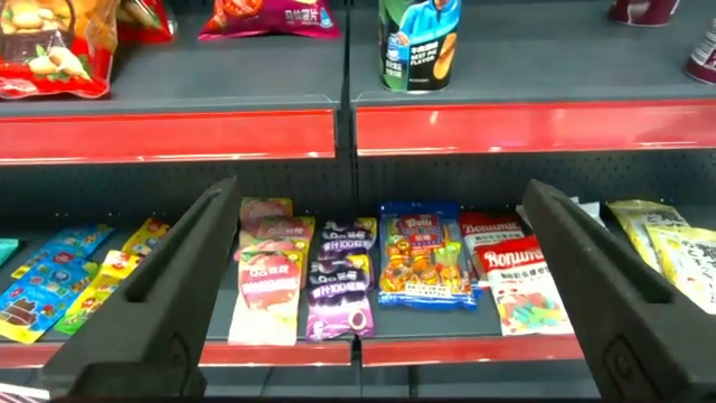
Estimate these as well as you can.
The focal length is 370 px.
which one is more distant the red bags at [50, 45] or the packets at [425, 258]
a. the packets
b. the red bags
Answer:
a. the packets
What's the camera depth reading for the green cans at [417, 50]?
a. 8.1cm
b. 28.9cm
c. 15.3cm
Answer:
b. 28.9cm
Depth of point [549, 317] from the viewer?
a. 113.5cm
b. 58.9cm
Answer:
b. 58.9cm
Say how far the red bags at [50, 45] is from point [225, 378].
a. 83.6cm
b. 44.9cm
Answer:
a. 83.6cm
I'm wondering how far point [363, 166] is from point [224, 64].
a. 142.1cm
b. 278.1cm
c. 37.1cm
d. 72.6cm
Answer:
c. 37.1cm
Checking: how far is point [224, 64] from my camera right now?
a. 151.7cm
b. 95.2cm
c. 37.5cm
d. 59.7cm
Answer:
c. 37.5cm
Which one is less deep in the scene, point [225, 378] or point [363, 166]?
a. point [225, 378]
b. point [363, 166]
Answer:
b. point [363, 166]
Depth of point [76, 104] from the viewer?
a. 62.8cm
b. 31.1cm
Answer:
b. 31.1cm
